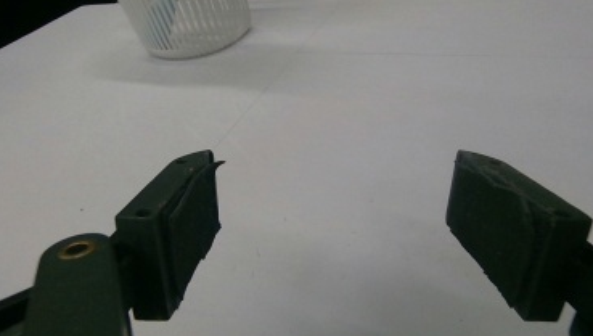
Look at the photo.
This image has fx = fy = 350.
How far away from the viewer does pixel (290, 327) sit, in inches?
5.6 inches

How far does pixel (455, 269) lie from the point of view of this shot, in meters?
0.146 meters

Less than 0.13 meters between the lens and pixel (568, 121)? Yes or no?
no

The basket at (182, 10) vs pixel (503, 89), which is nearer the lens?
pixel (503, 89)

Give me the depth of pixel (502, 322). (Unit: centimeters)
12.8 centimeters

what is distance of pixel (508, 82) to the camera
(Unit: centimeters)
22.6 centimeters

